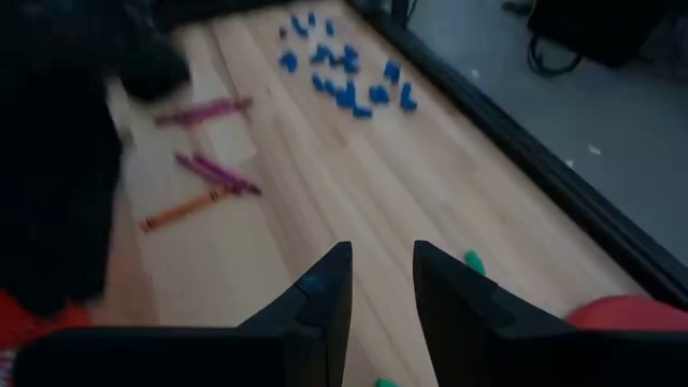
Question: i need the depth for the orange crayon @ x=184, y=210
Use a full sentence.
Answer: Measured from the camera, the orange crayon @ x=184, y=210 is 33.6cm away.

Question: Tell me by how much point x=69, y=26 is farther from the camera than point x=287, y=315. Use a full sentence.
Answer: The extra depth of point x=69, y=26 over point x=287, y=315 is 4.9cm.

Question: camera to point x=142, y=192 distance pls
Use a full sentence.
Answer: From where the picture was taken, point x=142, y=192 is about 35.0cm away.

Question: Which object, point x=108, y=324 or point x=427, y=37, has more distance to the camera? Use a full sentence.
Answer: When point x=108, y=324 and point x=427, y=37 are compared by camera distance, the farther is point x=427, y=37.

